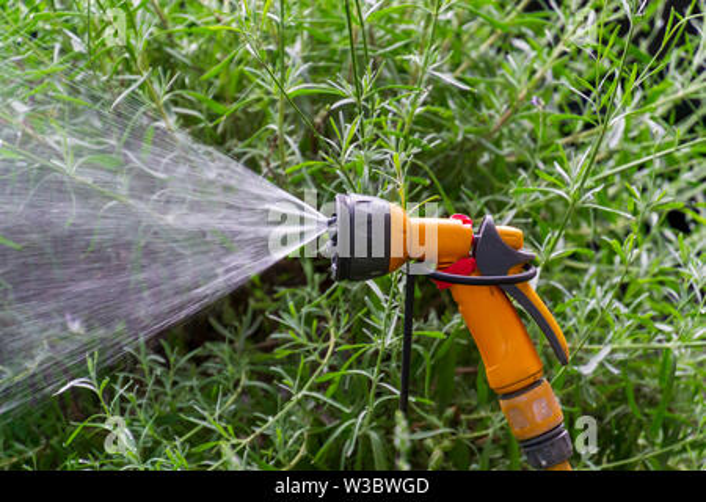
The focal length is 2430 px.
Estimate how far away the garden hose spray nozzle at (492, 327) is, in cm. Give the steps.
Opposite edges: (338, 194), (570, 469)
Physical size ~ 19.7 cm
Apparent size = sqrt((570 - 338)**2 + (469 - 194)**2) = 360 px
Depth = focal length * physical size / apparent size = 2430 * 19.7 / 360 = 133.0 cm
